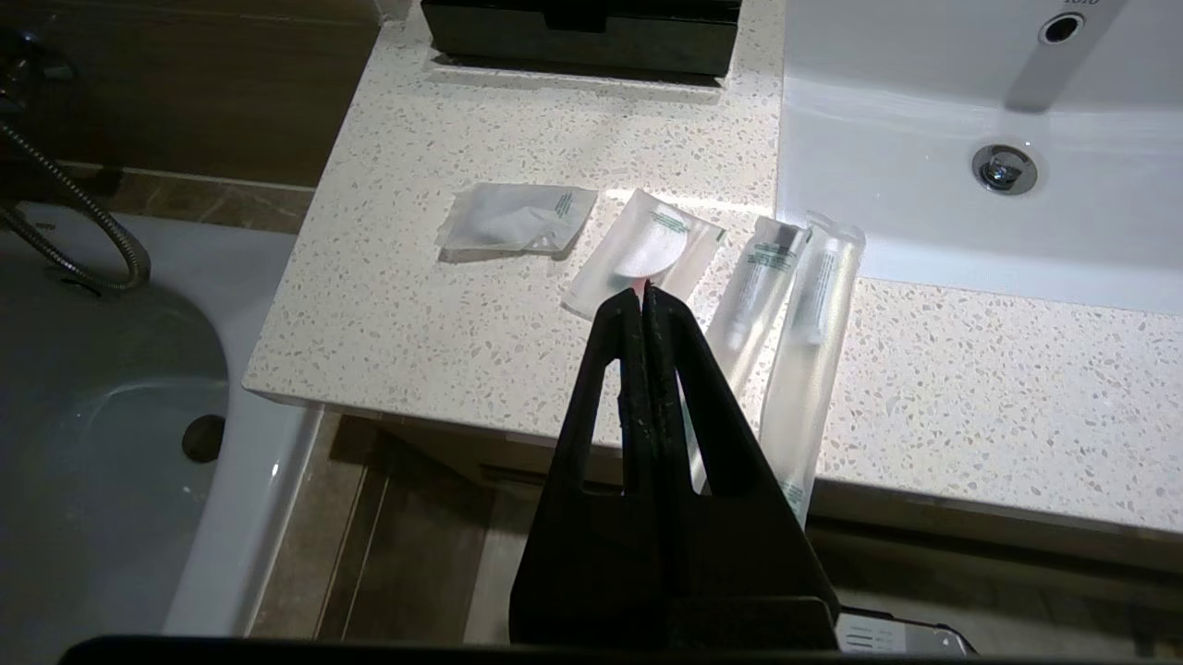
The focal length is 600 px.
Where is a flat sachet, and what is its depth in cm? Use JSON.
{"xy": [517, 218], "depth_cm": 38.0}
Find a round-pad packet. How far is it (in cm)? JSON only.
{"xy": [648, 254], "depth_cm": 37.4}
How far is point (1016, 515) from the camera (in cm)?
32.3
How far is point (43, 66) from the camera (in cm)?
60.3
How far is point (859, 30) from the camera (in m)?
0.513
